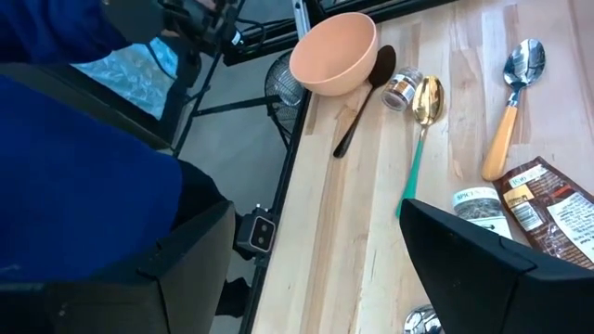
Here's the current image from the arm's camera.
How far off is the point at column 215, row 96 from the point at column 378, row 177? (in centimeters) Just about 221.2 cm.
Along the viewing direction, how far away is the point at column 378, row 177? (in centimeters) Somewhere near 41.3 cm.
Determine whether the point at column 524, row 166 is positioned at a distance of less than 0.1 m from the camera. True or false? False
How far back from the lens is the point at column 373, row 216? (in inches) Close to 15.4 in.
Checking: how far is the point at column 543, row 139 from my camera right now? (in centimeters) Depth: 33.3 cm.
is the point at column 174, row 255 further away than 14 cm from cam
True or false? False
